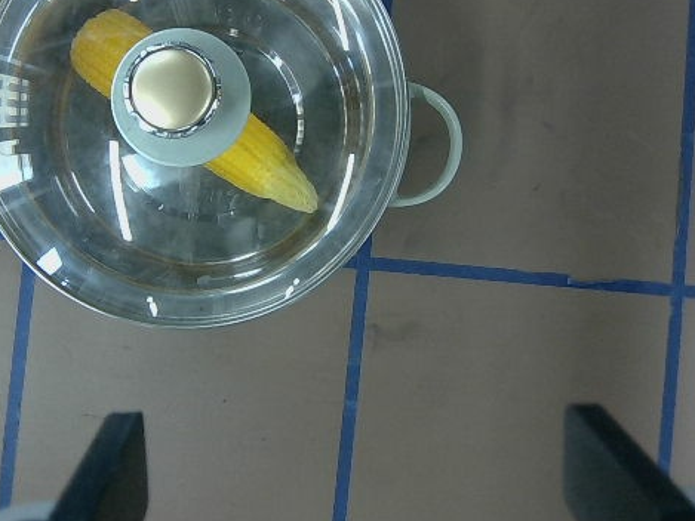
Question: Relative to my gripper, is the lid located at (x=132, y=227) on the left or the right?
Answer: Left for the lid located at (x=132, y=227).

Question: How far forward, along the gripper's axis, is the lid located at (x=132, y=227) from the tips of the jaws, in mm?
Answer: Around 287 mm forward.

